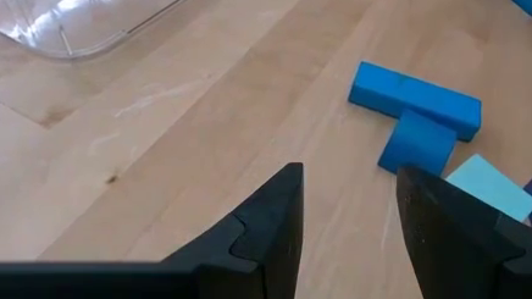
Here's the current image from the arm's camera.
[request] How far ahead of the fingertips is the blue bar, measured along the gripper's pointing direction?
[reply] 5 in
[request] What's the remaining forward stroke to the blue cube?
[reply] 3 in
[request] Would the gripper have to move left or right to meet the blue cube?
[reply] Right
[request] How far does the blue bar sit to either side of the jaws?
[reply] Right 2 in
